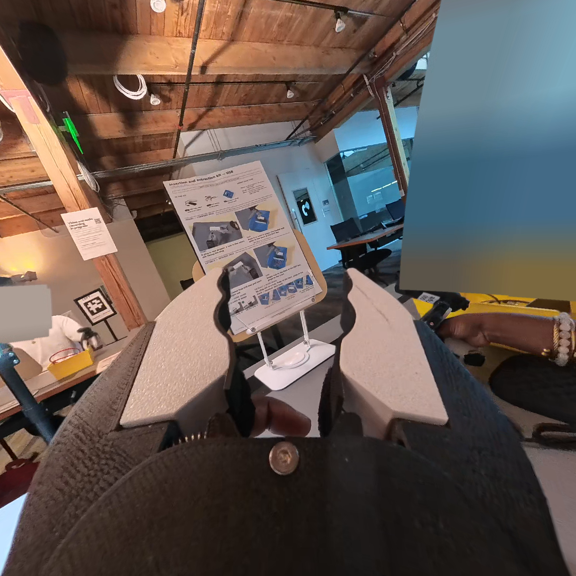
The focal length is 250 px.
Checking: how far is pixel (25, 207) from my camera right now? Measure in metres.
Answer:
I'd estimate 4.72 m.
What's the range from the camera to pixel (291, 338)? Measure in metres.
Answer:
Close to 2.74 m.
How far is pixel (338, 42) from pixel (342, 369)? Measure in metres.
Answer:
About 5.17 m apart.
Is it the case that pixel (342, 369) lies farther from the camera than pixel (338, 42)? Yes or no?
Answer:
No
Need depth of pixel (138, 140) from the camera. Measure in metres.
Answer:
Approximately 4.24 m.
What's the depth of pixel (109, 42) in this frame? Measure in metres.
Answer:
Depth: 2.38 m.
